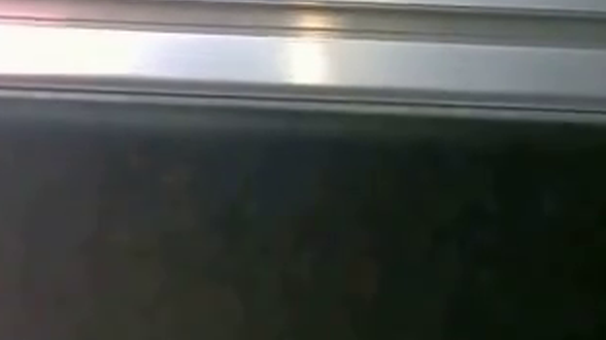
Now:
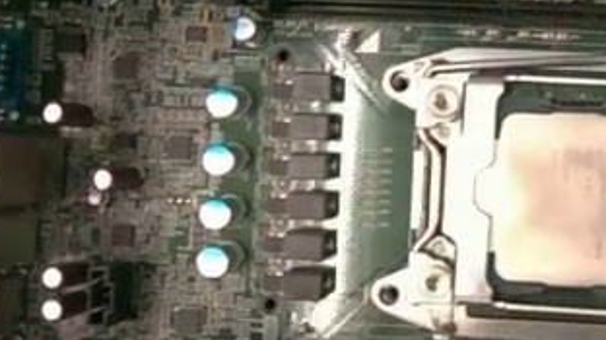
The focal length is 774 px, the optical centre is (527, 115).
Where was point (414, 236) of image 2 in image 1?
out of view
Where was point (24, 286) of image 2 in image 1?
out of view
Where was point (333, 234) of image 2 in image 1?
out of view
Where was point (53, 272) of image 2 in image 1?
out of view
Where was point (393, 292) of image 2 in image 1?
out of view
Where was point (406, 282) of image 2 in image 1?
out of view
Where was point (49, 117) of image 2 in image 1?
out of view
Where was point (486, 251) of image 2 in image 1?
out of view
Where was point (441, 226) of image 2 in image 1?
out of view
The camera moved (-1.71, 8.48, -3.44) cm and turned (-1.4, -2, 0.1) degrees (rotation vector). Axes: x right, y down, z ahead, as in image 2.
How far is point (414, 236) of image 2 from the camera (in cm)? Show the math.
Same point in image 1: out of view, so can't triangulate
Estimated depth ≈ 19.8 cm
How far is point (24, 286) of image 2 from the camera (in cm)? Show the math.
Same point in image 1: out of view, so can't triangulate
Estimated depth ≈ 20.3 cm
